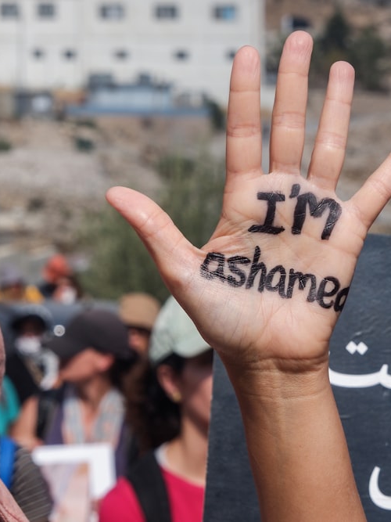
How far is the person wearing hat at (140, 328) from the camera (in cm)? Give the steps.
Endpoints: (152, 296), (137, 353)
True size ≈ 33.7 cm
Apparent size = √((152 - 137)² + (353 - 296)²) = 59 px
Focal length ≈ 930 px
Distance = focal length × true size / apparent size = 930 × 33.7 / 59 = 531.2 cm
